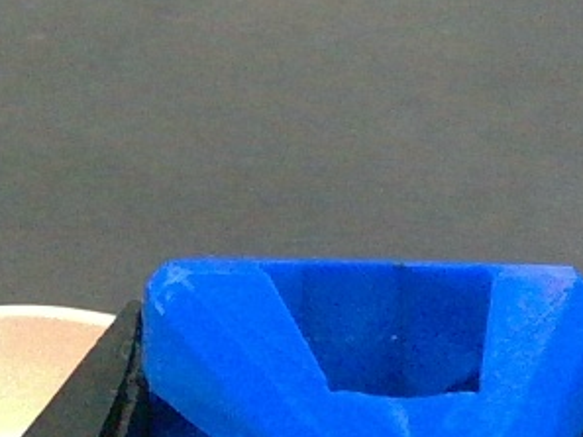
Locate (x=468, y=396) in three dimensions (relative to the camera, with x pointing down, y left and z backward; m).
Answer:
(0.016, -0.016, -0.073)

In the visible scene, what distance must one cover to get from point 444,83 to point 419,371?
42.0 cm

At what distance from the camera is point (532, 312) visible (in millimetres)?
81

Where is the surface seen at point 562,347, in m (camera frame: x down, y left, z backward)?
(0.012, -0.026, -0.078)

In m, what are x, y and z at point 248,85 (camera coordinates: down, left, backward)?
(-0.085, 0.028, -0.495)

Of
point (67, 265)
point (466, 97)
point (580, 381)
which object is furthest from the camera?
point (466, 97)

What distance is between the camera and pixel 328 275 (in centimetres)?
8.7

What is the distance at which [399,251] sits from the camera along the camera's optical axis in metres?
0.412

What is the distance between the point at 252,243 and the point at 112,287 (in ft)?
0.248

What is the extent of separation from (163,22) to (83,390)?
488 mm

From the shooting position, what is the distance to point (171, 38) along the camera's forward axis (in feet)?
1.728

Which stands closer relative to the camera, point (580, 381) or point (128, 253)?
point (580, 381)

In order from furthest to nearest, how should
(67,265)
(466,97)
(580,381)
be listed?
(466,97)
(67,265)
(580,381)

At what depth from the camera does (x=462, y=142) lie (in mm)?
456

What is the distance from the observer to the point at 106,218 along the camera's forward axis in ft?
1.423

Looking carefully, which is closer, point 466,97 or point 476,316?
point 476,316

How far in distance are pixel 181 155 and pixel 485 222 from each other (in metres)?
0.176

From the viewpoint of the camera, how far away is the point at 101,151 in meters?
0.466

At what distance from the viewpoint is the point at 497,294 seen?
0.083m

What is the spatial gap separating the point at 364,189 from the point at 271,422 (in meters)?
0.374

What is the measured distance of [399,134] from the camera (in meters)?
0.462

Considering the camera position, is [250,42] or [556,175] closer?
[556,175]

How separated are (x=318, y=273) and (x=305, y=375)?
16 millimetres
